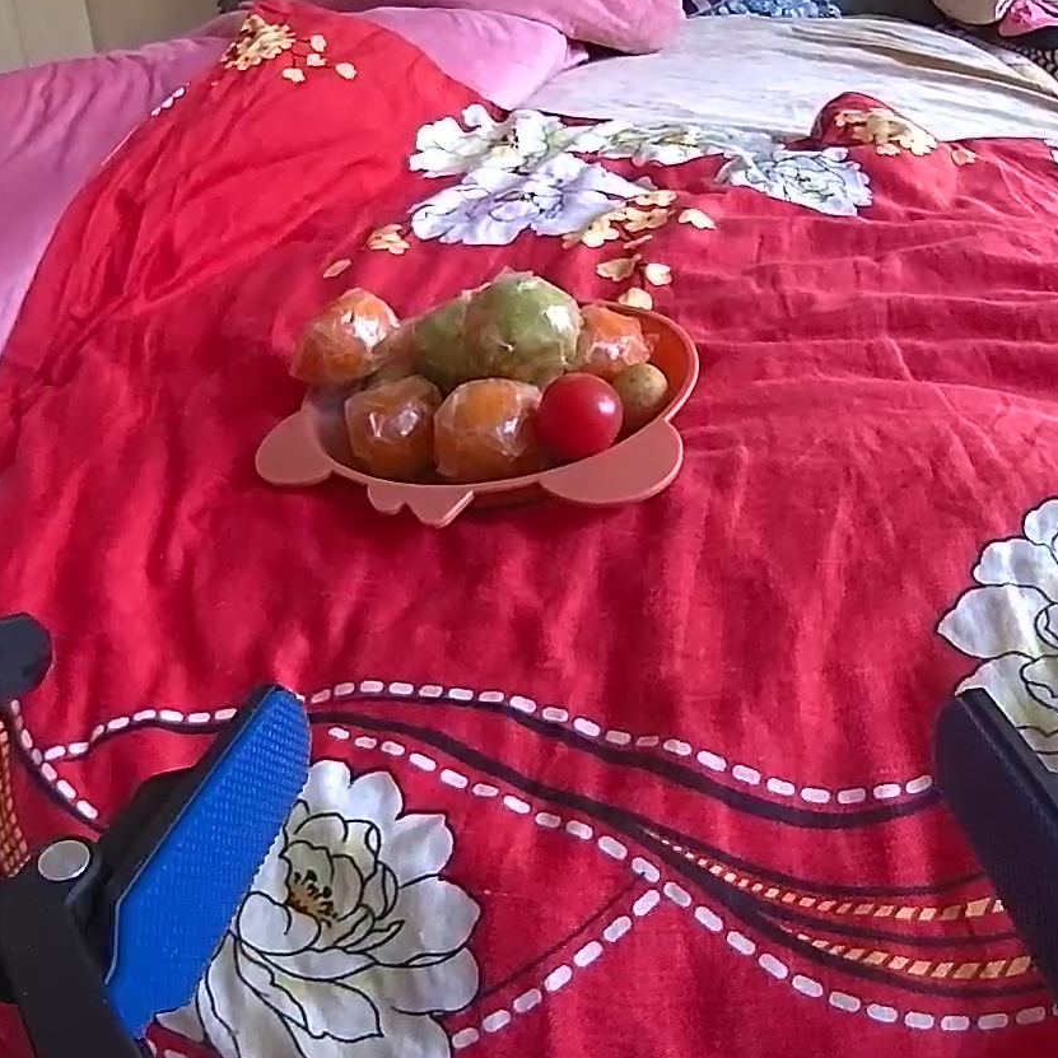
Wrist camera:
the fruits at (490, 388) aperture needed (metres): 0.034
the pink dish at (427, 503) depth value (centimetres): 24.0
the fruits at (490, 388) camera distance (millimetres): 256
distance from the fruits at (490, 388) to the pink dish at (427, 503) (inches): 1.7
